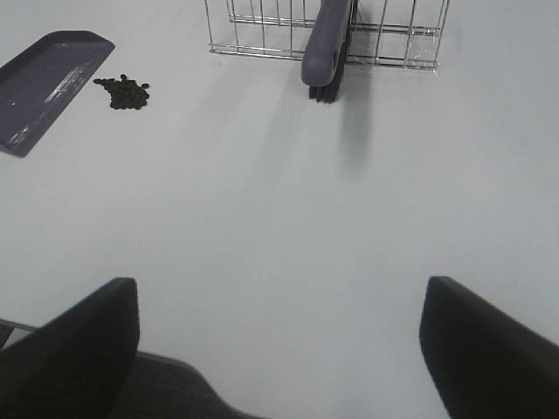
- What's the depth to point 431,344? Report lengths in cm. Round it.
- ~11 centimetres.
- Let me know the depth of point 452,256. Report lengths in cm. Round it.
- ~39 centimetres.
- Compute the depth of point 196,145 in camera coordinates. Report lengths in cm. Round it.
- ~48 centimetres.
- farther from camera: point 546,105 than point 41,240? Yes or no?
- Yes.
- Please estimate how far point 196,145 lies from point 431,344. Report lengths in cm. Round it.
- ~40 centimetres.
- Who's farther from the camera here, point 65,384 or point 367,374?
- Point 367,374.
